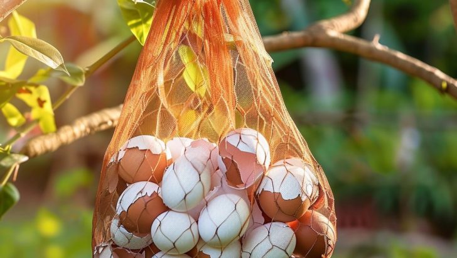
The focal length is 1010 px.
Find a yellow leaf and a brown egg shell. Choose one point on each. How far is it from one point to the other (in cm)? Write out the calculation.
Yellow leaf: at (194, 71), depth: about 95.3 cm
Brown egg shell: at (282, 206), depth: about 84.7 cm
Difference in the image plane: about 14.2 cm
Depth difference = 95.3 - 84.7 = 10.6 cm
Distance = sqrt(difference in the image plane^2 + depth difference^2) = sqrt(14.2^2 + 10.6^2) = 17.7 cm
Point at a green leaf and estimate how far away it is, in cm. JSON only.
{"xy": [69, 79], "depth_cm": 99.5}
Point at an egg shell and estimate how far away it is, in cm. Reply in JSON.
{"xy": [243, 157], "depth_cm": 84.4}
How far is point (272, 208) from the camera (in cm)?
85.1
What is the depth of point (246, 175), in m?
0.850
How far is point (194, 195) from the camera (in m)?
0.837
